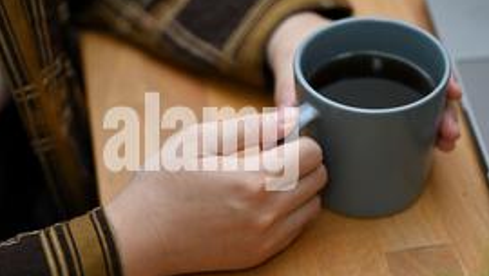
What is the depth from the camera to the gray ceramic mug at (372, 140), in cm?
62.3
